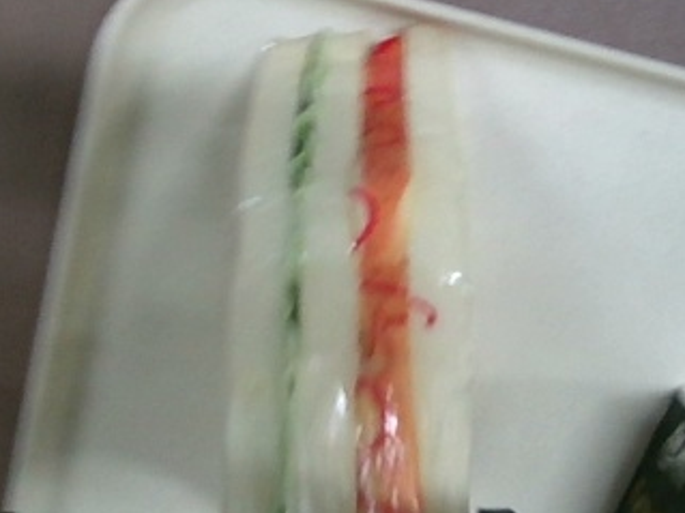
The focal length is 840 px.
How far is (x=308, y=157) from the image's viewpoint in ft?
0.59

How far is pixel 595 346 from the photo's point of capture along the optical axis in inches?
9.59

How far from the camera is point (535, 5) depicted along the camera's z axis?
0.732 feet

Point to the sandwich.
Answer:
[348, 331]

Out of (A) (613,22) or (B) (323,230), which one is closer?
(B) (323,230)

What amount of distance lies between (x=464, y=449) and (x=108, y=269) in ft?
0.41

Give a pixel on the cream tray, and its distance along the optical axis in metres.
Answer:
(640, 247), 0.238 metres

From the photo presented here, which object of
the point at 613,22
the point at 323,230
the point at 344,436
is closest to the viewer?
the point at 344,436

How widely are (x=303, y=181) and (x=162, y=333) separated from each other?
0.09 m

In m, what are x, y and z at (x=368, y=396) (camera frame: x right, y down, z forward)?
(0.005, 0.025, 0.150)

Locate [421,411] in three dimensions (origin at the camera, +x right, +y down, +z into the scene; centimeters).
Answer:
(1.4, 2.7, 15.1)

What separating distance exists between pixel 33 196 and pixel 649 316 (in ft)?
0.58

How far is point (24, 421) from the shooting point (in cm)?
24.4

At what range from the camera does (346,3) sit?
0.728 feet

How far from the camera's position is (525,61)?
0.742 feet

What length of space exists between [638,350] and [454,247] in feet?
0.32

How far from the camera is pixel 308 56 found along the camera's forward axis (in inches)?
8.08

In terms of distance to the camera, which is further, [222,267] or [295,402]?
[222,267]

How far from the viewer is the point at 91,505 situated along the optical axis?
0.25 m
